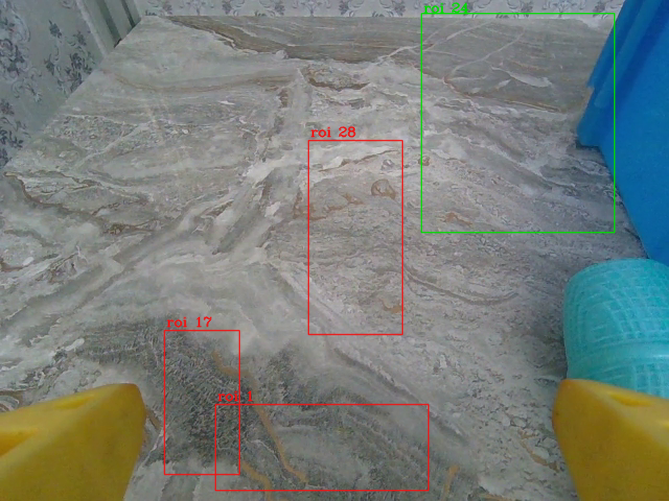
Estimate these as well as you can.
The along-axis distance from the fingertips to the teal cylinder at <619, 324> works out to 3.8 cm.
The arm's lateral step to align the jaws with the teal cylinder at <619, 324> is 8.7 cm to the right.
